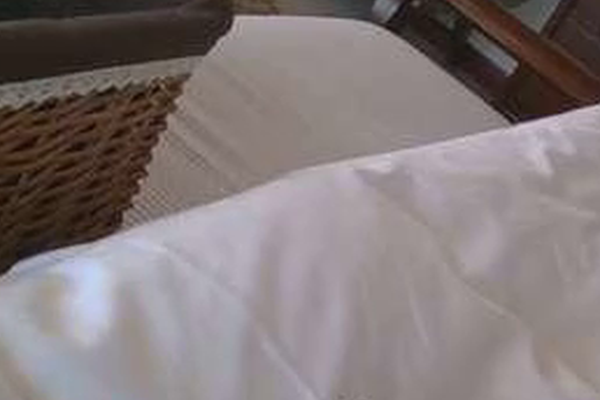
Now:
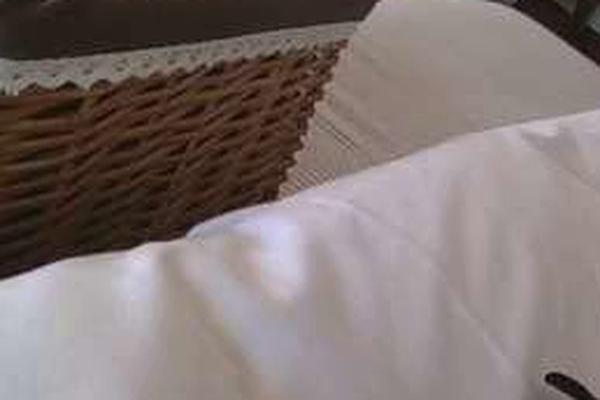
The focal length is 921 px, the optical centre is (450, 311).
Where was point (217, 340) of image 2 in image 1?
[13, 387]
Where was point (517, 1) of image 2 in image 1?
[389, 20]
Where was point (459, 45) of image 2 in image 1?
[325, 65]
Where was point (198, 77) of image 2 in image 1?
[27, 113]
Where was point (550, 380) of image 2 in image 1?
out of view
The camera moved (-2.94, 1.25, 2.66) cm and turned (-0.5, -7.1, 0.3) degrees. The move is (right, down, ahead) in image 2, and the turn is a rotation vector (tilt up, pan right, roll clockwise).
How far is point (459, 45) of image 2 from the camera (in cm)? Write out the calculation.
Match in image 1: (325, 65)
Lens distortion: small
Corrected for the turn = (325, 65) rotated by (0.5, 7.1, -0.3) degrees = (438, 59)
Parallax in x = 438 − 459 = -21 px
Pixels from centre = 438 − 450 = -12 px
Depth = (focal length × move right − pixels from centre × move ahead) ÷ parallax = (921 × (-2.94) − (-12) × 2.66) ÷ (-21) = (-2707.74 − (-31.92)) ÷ (-21) = -2675.82 ÷ (-21) = 127.4 cm
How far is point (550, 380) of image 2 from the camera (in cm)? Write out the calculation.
Match in image 1: out of view, so can't triangulate
Estimated depth ≈ 33.1 cm
